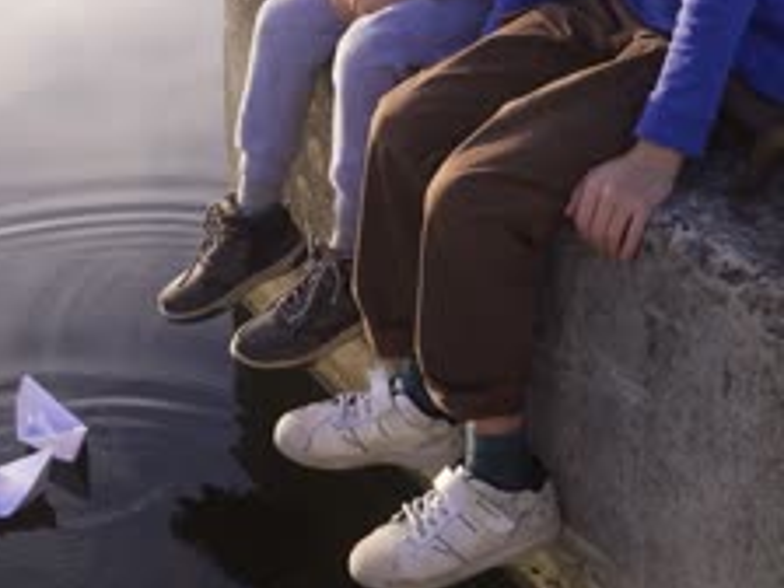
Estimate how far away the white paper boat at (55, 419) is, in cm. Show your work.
Endpoints: (15, 396), (79, 453)
True size ~ 13.0 cm
Size in the image = sqrt((79 - 15)**2 + (453 - 396)**2) = 86 px
Focal length ~ 1710 px
Distance from the camera = focal length * true size / size in the image = 1710 * 13.0 / 86 = 258.5 cm
